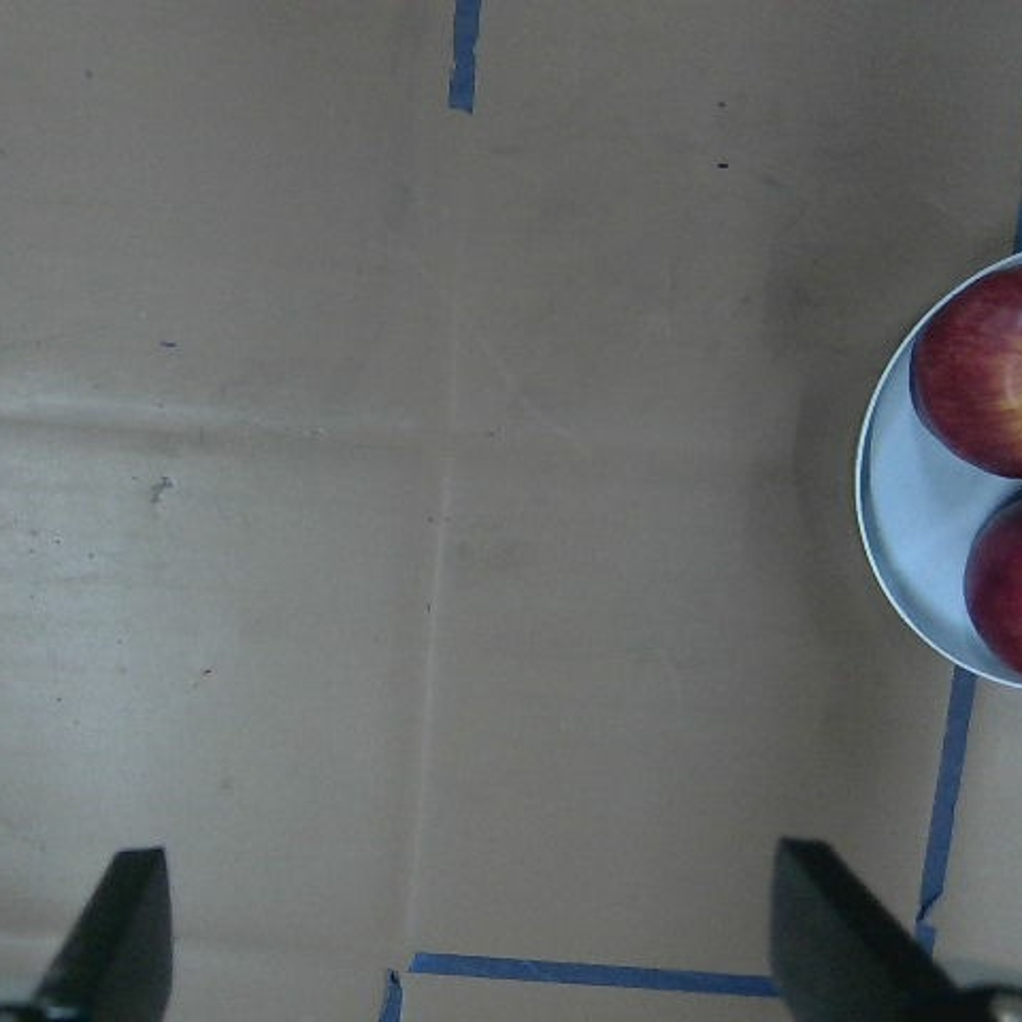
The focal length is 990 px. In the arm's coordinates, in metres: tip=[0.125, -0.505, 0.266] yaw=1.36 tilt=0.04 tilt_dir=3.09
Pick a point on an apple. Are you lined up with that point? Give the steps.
Apple: at (991, 356)
Going straight down, the gripper lands at: (429, 609)
Gap right in the picture ≈ 0.197 m
Gap up in the picture ≈ 0.096 m
Picture right, in the arm's axes = (cos(yaw), sin(yaw)) = (cos(1.36), sin(1.36)) = (0.209, 0.978)
Picture up, in the arm's axes = (-sin(yaw), cos(yaw)) = (-0.978, 0.209)
Move = gap right × picture right + gap up × picture up = 0.197 × (0.209, 0.978) + 0.096 × (-0.978, 0.209) = (-0.053, 0.213) m
Target = tip + move = (0.125, -0.505) + (-0.053, 0.213) = (0.072, -0.292) m
Length of the move = √((-0.053)² + 0.213²) = 0.219 m
Lined up (within 0.02 m)? 0.219 ≥ 0.02, so no
